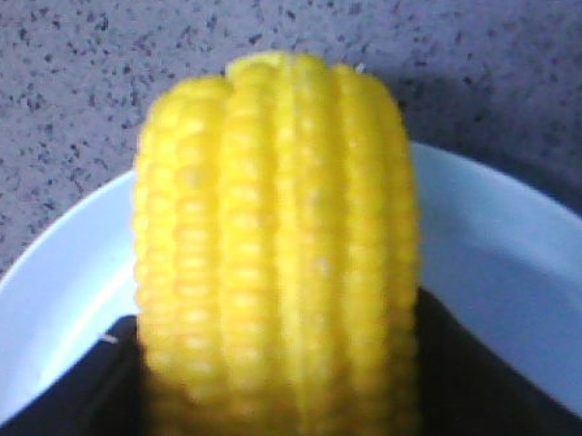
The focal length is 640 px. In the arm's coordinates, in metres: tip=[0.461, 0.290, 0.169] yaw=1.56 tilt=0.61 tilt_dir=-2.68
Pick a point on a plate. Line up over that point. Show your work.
Plate: pixel (556, 299)
Spot straight below the gripper: (287, 359)
Error right in the image ≈ 0.048 m
Error up in the image ≈ 0.010 m
Image right, in the arm's axes = (cos(yaw), sin(yaw)) = (cos(1.56), sin(1.56)) = (0.011, 1.000)
Image up, in the arm's axes = (-sin(yaw), cos(yaw)) = (-1.000, 0.011)
Move = error right · image right + error up · image up = 0.048 · (0.011, 1.000) + 0.010 · (-1.000, 0.011) = (-0.009, 0.048) m
New position = tip + move = (0.461, 0.290) + (-0.009, 0.048) = (0.452, 0.338) m
Distance to move = √((-0.009)² + 0.048²) = 0.049 m
Already lined up (within 0.02 m)? 0.049 ≥ 0.02, so no
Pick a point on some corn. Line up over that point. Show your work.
Corn: pixel (276, 218)
Spot straight below the gripper: (287, 359)
Error right in the image ≈ 0.007 m
Error up in the image ≈ 0.023 m
Image right, in the arm's axes = (cos(yaw), sin(yaw)) = (cos(1.56), sin(1.56)) = (0.011, 1.000)
Image up, in the arm's axes = (-sin(yaw), cos(yaw)) = (-1.000, 0.011)
Move = error right · image right + error up · image up = 0.007 · (0.011, 1.000) + 0.023 · (-1.000, 0.011) = (-0.023, 0.007) m
New position = tip + move = (0.461, 0.290) + (-0.023, 0.007) = (0.438, 0.297) m
Distance to move = √((-0.023)² + 0.007²) = 0.024 m
Already lined up (within 0.02 m)? 0.024 ≥ 0.02, so no
